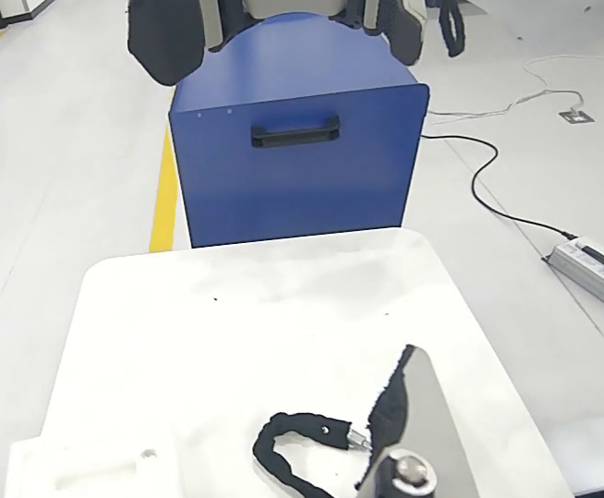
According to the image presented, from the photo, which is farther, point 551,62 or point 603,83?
point 551,62

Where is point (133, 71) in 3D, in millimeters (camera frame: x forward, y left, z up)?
(3456, 1283, 1394)

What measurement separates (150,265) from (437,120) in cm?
216.7

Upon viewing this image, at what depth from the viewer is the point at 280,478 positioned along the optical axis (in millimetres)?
457

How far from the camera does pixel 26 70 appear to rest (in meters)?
3.77

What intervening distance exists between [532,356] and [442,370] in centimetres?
93.0

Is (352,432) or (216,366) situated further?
(216,366)

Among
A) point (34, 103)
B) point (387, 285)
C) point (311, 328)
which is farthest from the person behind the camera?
point (34, 103)

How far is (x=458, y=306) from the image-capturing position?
703 mm

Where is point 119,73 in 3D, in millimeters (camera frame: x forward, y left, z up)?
(3449, 1397, 1392)

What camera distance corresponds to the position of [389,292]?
726 mm

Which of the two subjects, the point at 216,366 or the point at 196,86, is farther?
the point at 196,86

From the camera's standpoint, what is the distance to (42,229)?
187.6 cm

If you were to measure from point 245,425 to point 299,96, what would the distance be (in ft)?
1.68

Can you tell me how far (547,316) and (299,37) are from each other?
3.614 ft

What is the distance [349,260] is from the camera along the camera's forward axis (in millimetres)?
785

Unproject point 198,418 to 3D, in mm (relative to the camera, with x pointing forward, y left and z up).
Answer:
(531, 125, -212)

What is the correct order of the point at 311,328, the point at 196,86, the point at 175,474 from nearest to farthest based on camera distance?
the point at 175,474 < the point at 311,328 < the point at 196,86

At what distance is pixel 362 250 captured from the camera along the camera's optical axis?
31.68 inches

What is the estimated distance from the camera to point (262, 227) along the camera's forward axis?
88.0cm

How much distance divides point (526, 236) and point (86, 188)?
1.91 metres

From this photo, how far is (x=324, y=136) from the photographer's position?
0.77 metres

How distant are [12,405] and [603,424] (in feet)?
4.72
